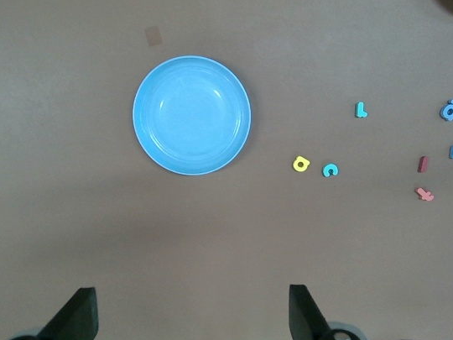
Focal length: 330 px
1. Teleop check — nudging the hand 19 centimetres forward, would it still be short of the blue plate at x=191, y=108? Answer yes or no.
Yes.
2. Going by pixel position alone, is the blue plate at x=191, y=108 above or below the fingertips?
Above.
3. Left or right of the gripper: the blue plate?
left
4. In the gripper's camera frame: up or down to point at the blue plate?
up
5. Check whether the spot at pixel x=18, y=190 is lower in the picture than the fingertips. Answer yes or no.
No.
